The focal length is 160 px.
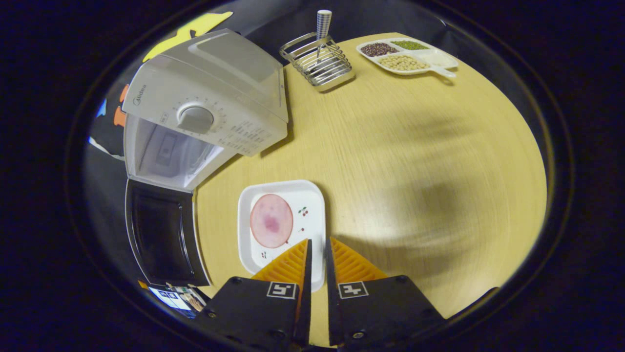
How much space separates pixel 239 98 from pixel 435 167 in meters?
0.212

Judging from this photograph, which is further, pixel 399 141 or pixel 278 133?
pixel 278 133

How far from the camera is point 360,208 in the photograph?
0.148 m

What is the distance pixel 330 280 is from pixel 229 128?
190mm

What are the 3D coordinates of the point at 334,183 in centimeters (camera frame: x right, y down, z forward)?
(2.3, 0.5, 17.0)

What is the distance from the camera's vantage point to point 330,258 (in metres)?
0.106

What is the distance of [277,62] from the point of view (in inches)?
11.36

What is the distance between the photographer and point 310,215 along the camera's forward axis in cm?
16.7

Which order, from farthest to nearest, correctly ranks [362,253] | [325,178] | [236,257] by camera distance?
[236,257]
[325,178]
[362,253]

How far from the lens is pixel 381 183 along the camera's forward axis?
0.468 ft

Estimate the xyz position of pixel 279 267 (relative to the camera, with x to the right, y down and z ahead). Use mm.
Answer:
(-24, 69, 90)

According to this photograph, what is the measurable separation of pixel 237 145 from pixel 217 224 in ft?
0.750

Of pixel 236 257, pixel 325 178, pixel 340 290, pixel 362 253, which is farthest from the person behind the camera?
pixel 236 257

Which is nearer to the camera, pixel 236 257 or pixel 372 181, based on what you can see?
pixel 372 181

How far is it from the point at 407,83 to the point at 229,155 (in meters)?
0.324

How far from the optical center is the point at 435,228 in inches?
4.08

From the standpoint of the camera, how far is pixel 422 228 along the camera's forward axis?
0.111 meters

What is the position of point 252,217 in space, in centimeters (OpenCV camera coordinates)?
(-9.1, 6.5, 21.5)

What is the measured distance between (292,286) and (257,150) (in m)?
0.202

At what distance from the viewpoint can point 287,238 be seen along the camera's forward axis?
175mm

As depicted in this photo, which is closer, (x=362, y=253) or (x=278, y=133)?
(x=362, y=253)

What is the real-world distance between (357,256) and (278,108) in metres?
0.220

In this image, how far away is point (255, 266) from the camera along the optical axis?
0.187m
